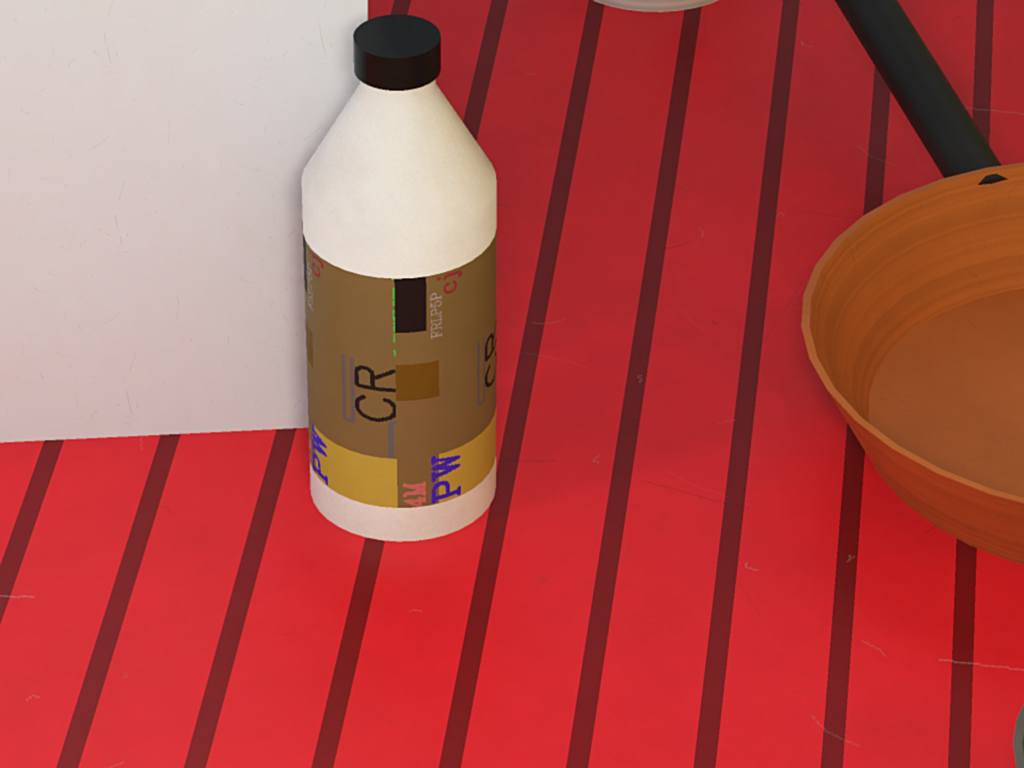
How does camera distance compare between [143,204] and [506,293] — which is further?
[506,293]

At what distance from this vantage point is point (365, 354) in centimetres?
144.2

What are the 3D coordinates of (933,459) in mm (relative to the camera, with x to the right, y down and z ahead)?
(156, 28, 1523)

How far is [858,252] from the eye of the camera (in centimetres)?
157.6

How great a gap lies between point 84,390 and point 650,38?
1.222 feet

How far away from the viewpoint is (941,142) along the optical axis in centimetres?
163.0

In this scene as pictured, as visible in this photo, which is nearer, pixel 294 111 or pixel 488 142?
pixel 294 111

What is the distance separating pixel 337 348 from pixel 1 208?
0.136m

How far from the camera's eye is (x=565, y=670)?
1.426 meters

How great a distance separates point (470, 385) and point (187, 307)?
0.119 metres

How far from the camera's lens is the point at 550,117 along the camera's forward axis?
173.1 cm

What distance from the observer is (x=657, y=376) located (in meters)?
1.574

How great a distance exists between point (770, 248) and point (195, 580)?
30.9cm

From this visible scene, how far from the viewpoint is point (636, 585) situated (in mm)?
1466

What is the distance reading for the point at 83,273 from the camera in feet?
4.912

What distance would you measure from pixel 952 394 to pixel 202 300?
0.941 ft

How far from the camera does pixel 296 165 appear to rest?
4.852 ft

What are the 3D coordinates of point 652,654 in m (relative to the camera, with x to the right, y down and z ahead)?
(0.049, 0.094, 1.433)

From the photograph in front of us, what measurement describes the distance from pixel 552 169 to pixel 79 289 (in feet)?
0.880

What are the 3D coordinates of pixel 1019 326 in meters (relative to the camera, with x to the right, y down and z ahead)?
(0.197, -0.022, 1.596)
